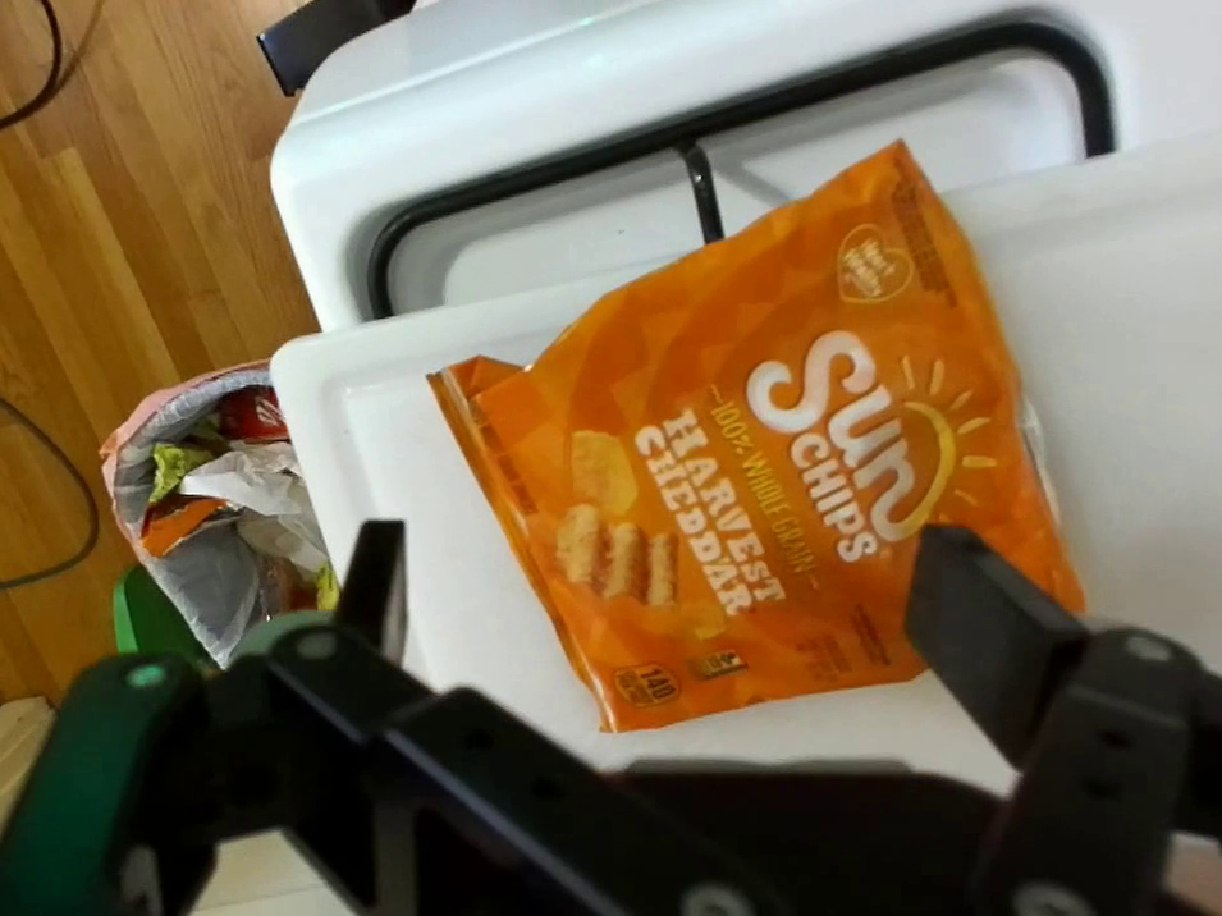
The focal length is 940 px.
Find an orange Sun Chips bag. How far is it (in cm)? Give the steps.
Position in the image: (758, 418)
Endpoints: (542, 600), (1011, 364)
Span in pixels = √((1011 − 542)² + (600 − 364)²) = 525 px
True span ≈ 14.7 cm
Depth = focal length × true span ÷ span in pixels = 940 × 14.7 ÷ 525 = 26.3 cm
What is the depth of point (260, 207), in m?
1.256
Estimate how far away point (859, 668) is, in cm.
27.6
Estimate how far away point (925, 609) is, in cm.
15.4
